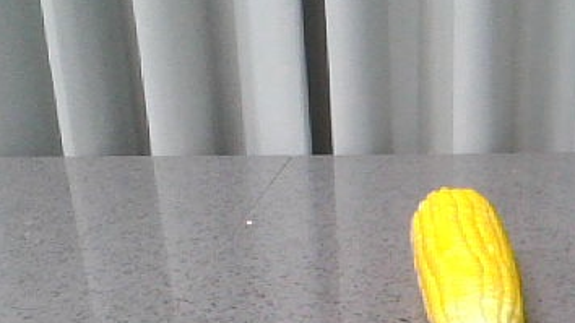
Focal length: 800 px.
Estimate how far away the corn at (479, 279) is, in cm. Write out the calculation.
Real span ≈ 4.9 cm
Opposite edges: (422, 296), (521, 268)
Apparent span = √((521 − 422)² + (296 − 268)²) = 103 px
Distance = focal length × real span ÷ apparent span = 800 × 4.9 ÷ 103 = 38.1 cm
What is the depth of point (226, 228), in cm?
55.5
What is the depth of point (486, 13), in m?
0.69
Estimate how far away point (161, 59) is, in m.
0.74
